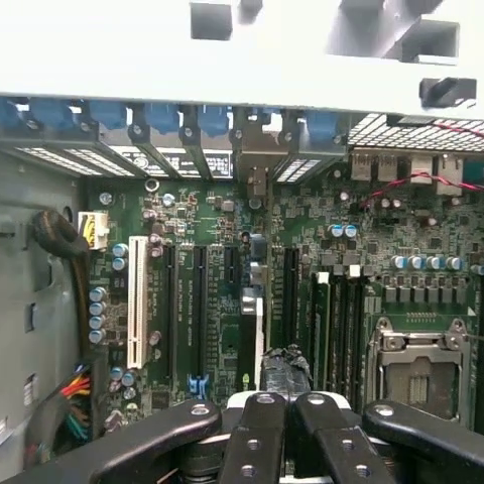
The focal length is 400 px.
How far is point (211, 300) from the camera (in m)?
0.27
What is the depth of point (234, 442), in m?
0.09
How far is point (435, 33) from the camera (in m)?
0.26
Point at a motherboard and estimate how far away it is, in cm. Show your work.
Location: (364, 281)
Edge pixels: (91, 294), (479, 287)
Span in the image = sqrt((479 - 91)**2 + (294 - 287)**2) = 388 px
Actual span ~ 27.1 cm
Distance from the camera = focal length * actual span / span in the image = 400 * 27.1 / 388 = 27.9 cm
